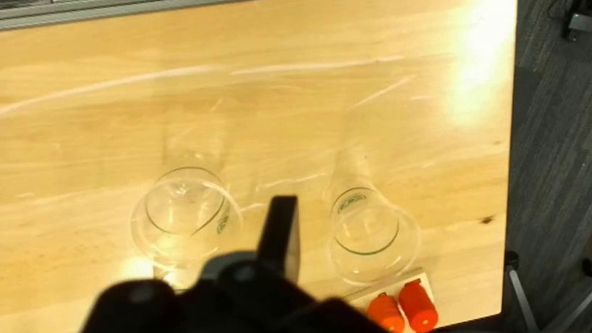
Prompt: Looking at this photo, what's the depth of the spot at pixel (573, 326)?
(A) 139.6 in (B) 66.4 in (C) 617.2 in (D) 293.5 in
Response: B

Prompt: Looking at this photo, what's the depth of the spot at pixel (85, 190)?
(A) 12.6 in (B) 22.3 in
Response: B

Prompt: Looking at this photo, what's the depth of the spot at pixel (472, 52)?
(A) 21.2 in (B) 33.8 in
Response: A

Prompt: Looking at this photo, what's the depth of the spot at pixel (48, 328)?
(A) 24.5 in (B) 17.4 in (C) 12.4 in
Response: A

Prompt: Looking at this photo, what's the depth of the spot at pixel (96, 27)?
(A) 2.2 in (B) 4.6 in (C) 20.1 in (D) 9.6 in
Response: C

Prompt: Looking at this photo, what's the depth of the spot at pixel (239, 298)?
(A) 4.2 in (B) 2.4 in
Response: A

